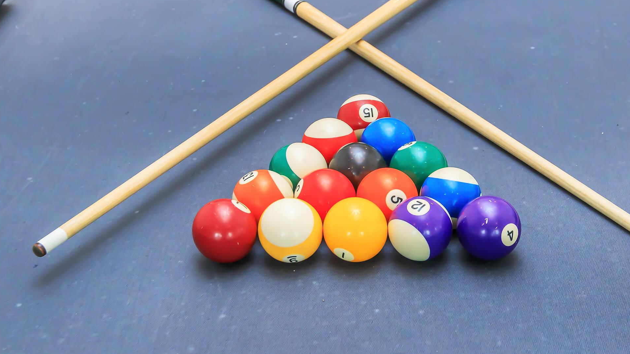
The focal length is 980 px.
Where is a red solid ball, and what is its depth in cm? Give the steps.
Position in the image: (224, 231)
Edges: (191, 229), (256, 232)
Apparent size = √((256 - 191)² + (232 - 229)²) = 65 px
Physical size ≈ 5.9 cm
Depth = focal length × physical size / apparent size = 980 × 5.9 / 65 = 89.0 cm
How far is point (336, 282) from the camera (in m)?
0.867
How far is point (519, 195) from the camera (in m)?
0.956
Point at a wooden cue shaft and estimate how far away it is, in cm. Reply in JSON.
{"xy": [513, 146], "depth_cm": 99.8}
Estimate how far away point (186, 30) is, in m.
1.198
